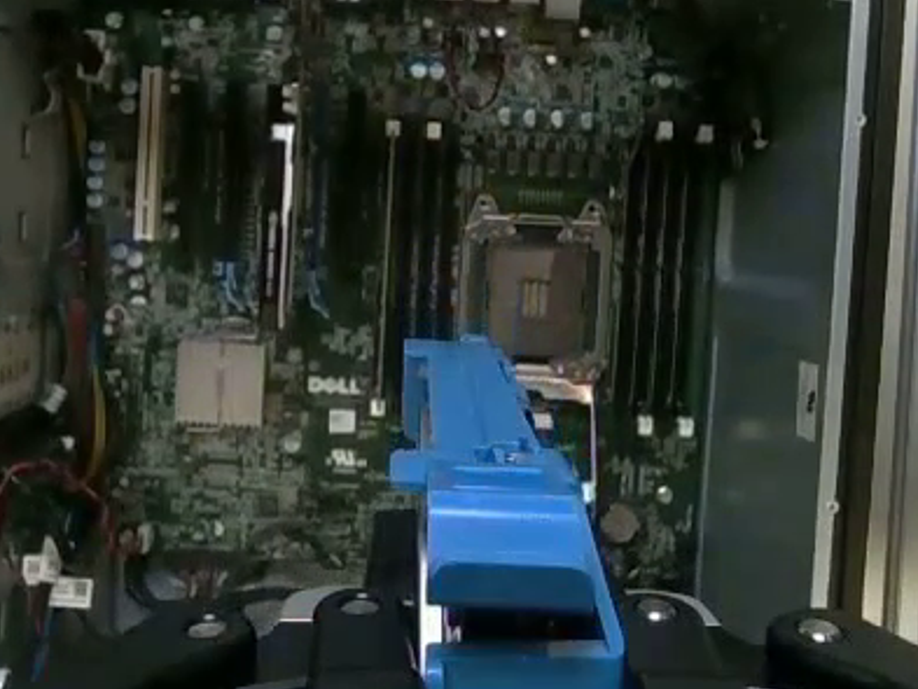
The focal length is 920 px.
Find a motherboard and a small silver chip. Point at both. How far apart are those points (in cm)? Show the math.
Motherboard: at (323, 188), depth: about 46.3 cm
Small silver chip: at (220, 370), depth: about 46.2 cm
Offset across the image: about 10.6 cm
Depth offset = 46.3 - 46.2 = 0.1 cm
Total distance = sqrt(offset across the image^2 + depth offset^2) = sqrt(10.6^2 + 0.1^2) = 10.6 cm
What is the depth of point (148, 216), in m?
0.45
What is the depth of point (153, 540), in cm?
47.3
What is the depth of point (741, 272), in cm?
44.3
